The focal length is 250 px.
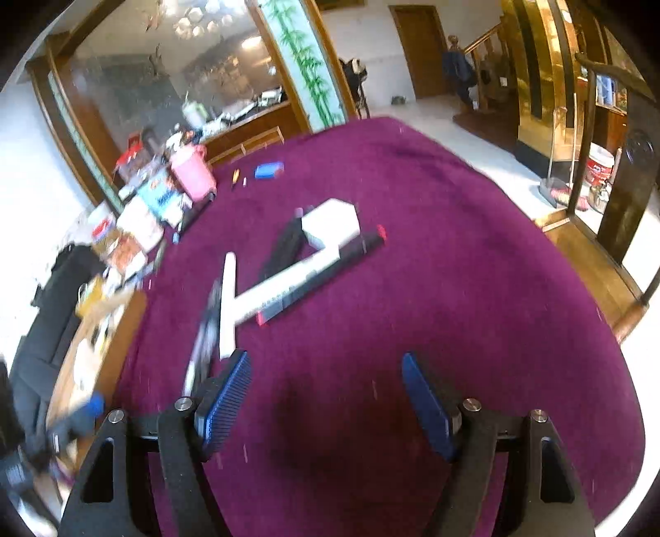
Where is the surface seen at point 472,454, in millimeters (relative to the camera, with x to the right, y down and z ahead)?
(39, 45, 48)

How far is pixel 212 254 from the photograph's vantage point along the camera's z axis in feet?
1.162

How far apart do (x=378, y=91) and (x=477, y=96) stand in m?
1.917

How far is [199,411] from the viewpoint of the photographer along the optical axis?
2.62 inches

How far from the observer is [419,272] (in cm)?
21.1

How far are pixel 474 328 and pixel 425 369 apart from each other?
0.316 ft

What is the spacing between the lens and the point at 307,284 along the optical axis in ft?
0.758

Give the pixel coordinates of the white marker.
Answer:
[228, 302]

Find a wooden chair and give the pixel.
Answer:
[627, 165]

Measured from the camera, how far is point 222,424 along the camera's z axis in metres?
0.073

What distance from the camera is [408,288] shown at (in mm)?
204

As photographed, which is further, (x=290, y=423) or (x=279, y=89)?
(x=279, y=89)

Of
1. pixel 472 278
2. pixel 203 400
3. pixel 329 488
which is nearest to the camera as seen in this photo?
pixel 203 400

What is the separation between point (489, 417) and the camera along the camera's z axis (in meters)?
0.060

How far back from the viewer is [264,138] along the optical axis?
1099mm

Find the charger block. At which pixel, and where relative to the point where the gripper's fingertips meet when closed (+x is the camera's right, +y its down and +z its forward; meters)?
(332, 223), offset (0.006, -0.100, 0.133)

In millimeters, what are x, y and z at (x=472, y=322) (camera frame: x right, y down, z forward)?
(108, 28, 163)

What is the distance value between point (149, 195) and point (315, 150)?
42.1 centimetres

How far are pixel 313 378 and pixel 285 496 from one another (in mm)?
91

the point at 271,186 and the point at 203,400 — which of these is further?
the point at 271,186
